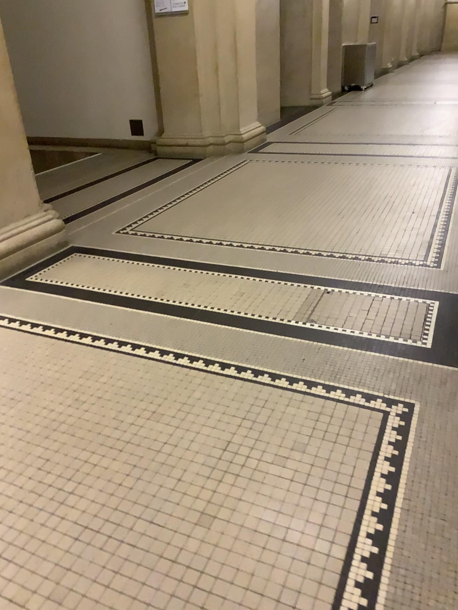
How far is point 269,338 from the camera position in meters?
2.44

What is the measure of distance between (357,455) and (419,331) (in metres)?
0.90

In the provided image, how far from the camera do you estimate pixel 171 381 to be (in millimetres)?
2176

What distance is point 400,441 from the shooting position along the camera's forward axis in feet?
5.81

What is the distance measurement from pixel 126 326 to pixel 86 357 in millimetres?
309

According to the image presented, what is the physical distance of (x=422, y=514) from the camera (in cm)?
151

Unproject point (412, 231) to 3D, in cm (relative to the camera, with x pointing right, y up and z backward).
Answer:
(133, 48, -364)

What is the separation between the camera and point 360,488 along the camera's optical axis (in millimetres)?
1605

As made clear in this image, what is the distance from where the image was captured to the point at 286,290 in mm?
2891

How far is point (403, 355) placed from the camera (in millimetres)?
2256

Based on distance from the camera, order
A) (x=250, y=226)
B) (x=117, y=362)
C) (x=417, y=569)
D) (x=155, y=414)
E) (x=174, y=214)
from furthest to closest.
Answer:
1. (x=174, y=214)
2. (x=250, y=226)
3. (x=117, y=362)
4. (x=155, y=414)
5. (x=417, y=569)

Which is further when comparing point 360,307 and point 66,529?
point 360,307

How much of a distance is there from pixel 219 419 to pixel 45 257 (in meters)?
2.12

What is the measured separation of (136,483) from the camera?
168 centimetres

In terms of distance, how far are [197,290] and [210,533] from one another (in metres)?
1.65

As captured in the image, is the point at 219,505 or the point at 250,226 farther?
the point at 250,226

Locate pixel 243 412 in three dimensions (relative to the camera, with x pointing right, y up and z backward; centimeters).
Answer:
(6, -44, -197)

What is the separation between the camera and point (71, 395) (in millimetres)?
2127

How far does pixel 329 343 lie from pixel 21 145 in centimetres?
243

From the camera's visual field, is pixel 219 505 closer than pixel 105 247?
Yes

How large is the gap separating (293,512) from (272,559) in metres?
0.17

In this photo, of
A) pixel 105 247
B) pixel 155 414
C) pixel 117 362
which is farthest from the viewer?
pixel 105 247

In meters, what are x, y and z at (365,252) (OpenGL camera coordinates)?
(0.91, 0.30, -3.35)
